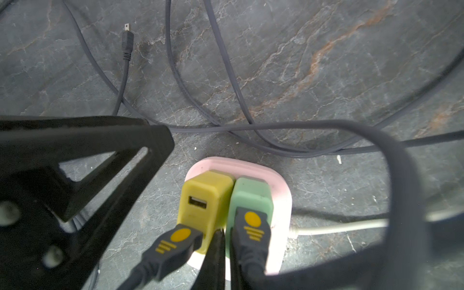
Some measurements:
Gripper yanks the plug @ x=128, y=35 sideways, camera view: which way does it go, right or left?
right
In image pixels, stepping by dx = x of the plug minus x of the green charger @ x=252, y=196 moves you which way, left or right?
left
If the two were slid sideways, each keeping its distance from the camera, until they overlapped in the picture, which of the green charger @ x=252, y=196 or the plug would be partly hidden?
the plug
